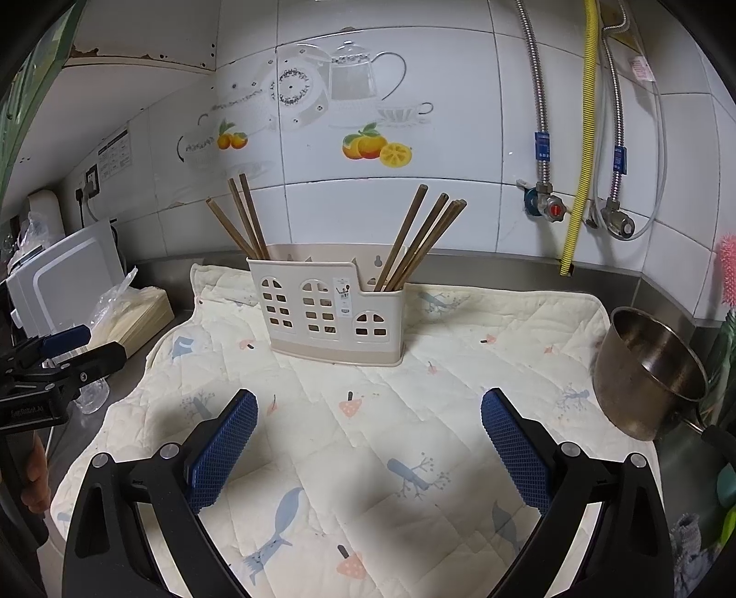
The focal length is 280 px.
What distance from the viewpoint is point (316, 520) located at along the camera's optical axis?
188 mm

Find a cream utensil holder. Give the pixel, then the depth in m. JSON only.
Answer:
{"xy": [328, 310], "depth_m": 0.332}

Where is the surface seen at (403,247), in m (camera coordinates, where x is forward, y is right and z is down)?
(0.325, 0.042, -0.077)

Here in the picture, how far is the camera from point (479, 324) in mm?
406

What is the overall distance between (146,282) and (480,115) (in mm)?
754

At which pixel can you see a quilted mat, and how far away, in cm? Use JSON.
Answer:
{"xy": [368, 437], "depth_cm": 26.6}

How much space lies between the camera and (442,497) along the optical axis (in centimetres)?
20.1

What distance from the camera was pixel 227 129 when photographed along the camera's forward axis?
0.36 meters

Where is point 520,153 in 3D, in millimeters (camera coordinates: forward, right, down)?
(314, 220, -228)

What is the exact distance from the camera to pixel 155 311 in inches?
17.90

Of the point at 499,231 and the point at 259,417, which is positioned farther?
the point at 499,231

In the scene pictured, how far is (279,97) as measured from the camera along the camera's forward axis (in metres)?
0.33

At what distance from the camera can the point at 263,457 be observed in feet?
0.80

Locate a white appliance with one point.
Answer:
[64, 280]

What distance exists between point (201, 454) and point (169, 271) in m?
0.59

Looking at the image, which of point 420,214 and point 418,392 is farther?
point 420,214

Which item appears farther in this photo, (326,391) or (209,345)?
(209,345)

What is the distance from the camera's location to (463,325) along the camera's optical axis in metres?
0.41

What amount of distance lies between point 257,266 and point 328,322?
0.367 feet

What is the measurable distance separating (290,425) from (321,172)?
13.71 inches

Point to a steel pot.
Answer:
(644, 372)
